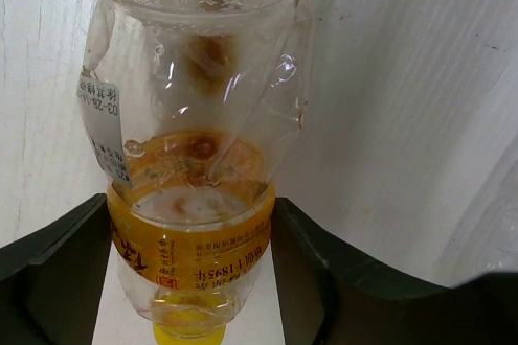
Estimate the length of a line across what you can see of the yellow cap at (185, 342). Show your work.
Physical size: about 2.5 cm
Edges: (156, 341), (219, 344)
Size in the image = sqrt((219 - 156)^2 + (344 - 341)^2) = 63 px
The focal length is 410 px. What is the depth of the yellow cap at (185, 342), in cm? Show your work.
Depth = focal length * physical size / size in the image = 410 * 2.5 / 63 = 16.3 cm
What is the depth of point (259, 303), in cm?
7.4
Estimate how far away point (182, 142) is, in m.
0.13
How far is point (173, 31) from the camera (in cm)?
11.9
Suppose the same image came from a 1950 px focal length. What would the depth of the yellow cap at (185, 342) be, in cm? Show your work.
Depth = focal length * physical size / size in the image = 1950 * 2.5 / 63 = 77.4 cm
